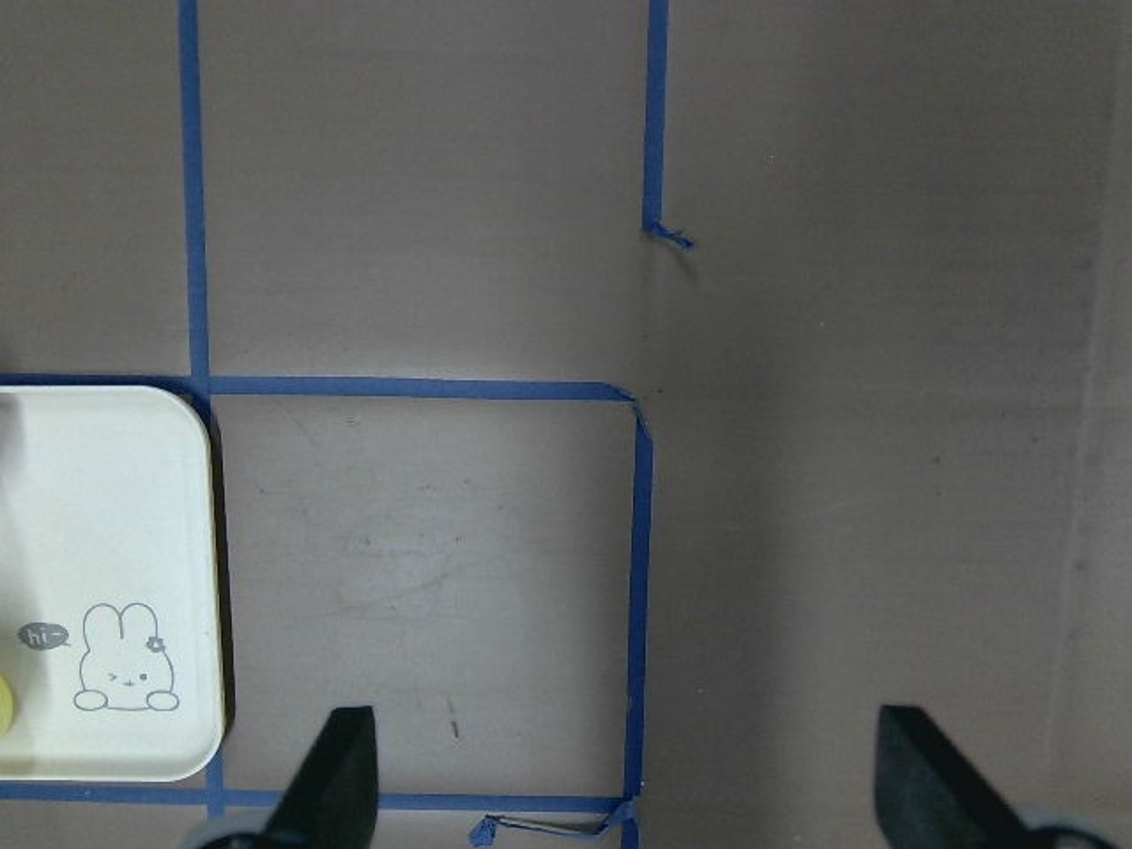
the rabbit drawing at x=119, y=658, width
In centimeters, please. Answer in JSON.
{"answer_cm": 4.7}

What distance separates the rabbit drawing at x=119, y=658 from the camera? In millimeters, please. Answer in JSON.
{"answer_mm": 461}

